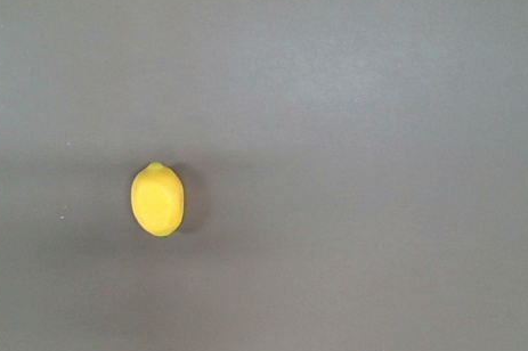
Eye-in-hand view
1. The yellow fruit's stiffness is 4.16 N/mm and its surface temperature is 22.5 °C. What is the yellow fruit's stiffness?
4.16 N/mm
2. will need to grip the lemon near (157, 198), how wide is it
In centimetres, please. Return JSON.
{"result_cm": 6.5}
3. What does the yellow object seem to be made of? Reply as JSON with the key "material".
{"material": "plastic or foam, like a toy fruit"}
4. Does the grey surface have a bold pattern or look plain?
Mostly plain
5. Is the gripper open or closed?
No gripper is visible
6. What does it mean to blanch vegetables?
Boil briefly, then cool in ice water
